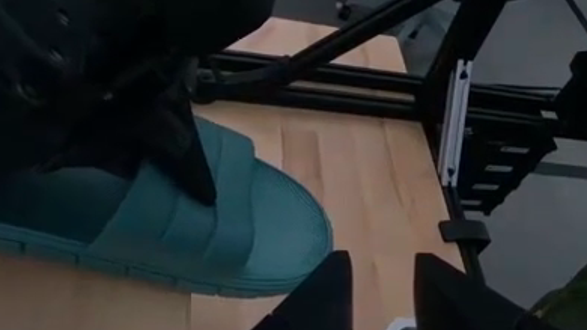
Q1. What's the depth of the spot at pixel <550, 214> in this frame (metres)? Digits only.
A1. 1.786

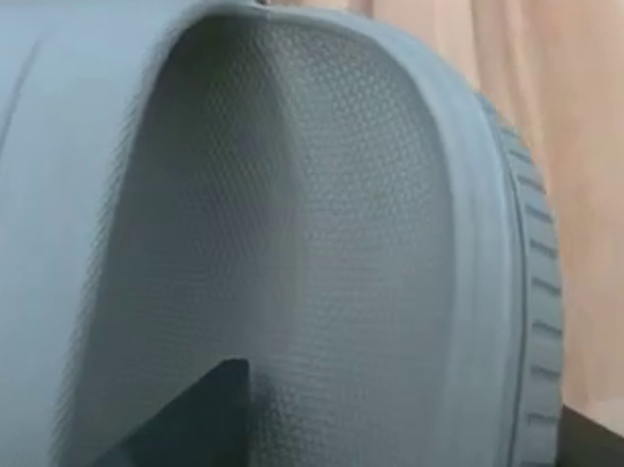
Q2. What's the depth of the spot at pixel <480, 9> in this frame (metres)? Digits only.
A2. 0.355

